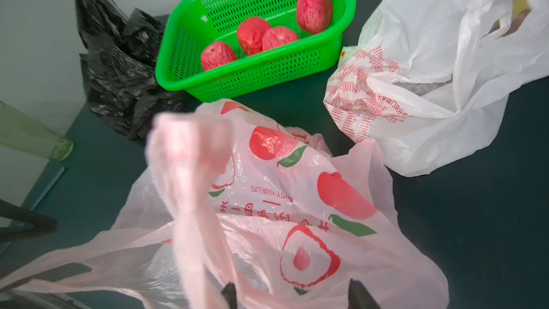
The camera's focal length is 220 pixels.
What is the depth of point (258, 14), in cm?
52.8
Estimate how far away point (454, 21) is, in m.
0.284
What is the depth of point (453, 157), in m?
0.284
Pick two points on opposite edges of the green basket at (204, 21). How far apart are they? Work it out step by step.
Real size ≈ 36.2 cm
Edge pixels: (158, 57), (355, 0)
Apparent size = √((355 - 158)² + (57 - 0)²) = 205 px
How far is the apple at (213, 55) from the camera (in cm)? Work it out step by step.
Real size ≈ 6.6 cm
Edge pixels: (201, 60), (232, 49)
Apparent size = √((232 - 201)² + (60 - 49)²) = 33 px
Distance from the camera = focal length · real size / apparent size = 220 · 6.6 / 33 = 44.0 cm
